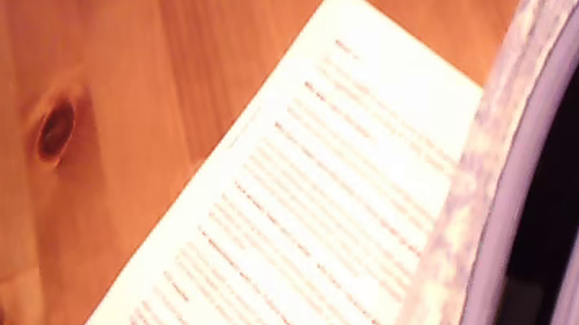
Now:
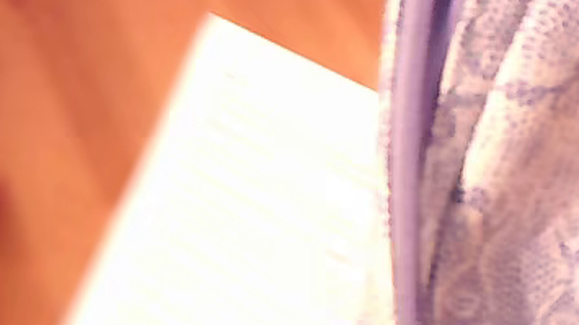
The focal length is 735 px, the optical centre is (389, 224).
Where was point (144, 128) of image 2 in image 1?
[247, 85]
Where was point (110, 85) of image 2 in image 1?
[220, 34]
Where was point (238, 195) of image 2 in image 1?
[332, 176]
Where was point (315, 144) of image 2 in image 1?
[423, 144]
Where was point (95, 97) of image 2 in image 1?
[203, 42]
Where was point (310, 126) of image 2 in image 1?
[422, 125]
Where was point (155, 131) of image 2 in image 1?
[258, 91]
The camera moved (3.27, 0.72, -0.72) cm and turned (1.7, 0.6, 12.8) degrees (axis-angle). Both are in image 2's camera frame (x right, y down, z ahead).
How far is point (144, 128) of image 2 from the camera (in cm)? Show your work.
In image 1: (247, 85)
Lens distortion: small
Without the rotation = (247, 85) rotated by (-1.7, -0.6, -12.8) degrees = (215, 143)
Parallax in x = 215 − 144 = 71 px
Pixels from centre = 215 − 389 = -174 px
Depth = (focal length × move right − pixels from centre × move ahead) / parallax = (735 × 3.27 − (-174) × (-0.72)) / 71 = (2403.45 − 125.28) / 71 = 2278.17 / 71 = 32.1 cm
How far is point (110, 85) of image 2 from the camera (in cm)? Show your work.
In image 1: (220, 34)
Lens distortion: small
Without the rotation = (220, 34) rotated by (-1.7, -0.6, -12.8) degrees = (178, 99)
Parallax in x = 178 − 110 = 68 px
Pixels from centre = 178 − 389 = -211 px
Depth = (focal length × move right − pixels from centre × move ahead) / parallax = (735 × 3.27 − (-211) × (-0.72)) / 68 = (2403.45 − 151.92) / 68 = 2251.53 / 68 = 33.1 cm
